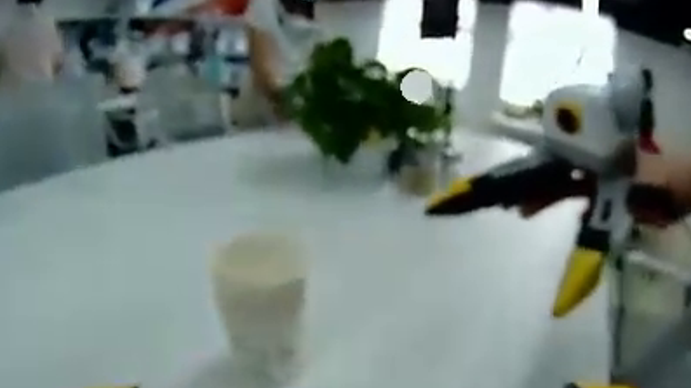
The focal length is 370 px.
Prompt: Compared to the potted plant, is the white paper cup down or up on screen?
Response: Down

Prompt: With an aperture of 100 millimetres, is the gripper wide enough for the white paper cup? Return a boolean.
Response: True

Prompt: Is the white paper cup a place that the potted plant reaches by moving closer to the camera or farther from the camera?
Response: Closer

